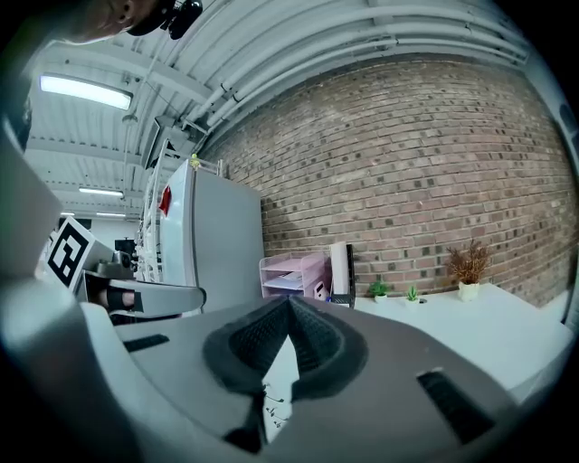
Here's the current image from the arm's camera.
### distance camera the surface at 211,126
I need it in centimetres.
124.5

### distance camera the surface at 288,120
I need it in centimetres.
95.8

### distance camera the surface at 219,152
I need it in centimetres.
147.2

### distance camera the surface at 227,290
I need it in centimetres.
63.3

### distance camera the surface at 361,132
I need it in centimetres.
68.0

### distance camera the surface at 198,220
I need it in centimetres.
55.9

